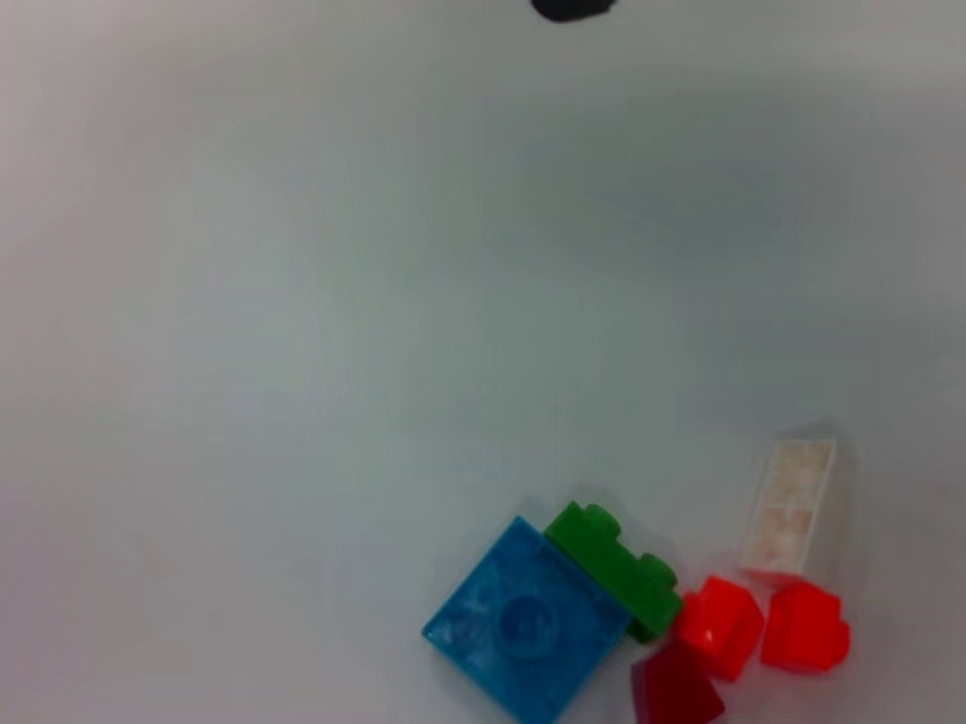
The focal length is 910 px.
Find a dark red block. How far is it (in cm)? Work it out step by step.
Location: (675, 696)
Opposite edges: (631, 679), (710, 679)
Size in pixels = 710 - 631 = 79 px
Physical size: about 1.6 cm
Distance from the camera = focal length * physical size / size in pixels = 910 * 1.6 / 79 = 18.4 cm
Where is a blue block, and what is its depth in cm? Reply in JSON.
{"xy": [527, 638], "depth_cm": 18.9}
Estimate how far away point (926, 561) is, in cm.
21.1
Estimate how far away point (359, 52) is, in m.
0.251
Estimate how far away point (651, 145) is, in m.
0.247
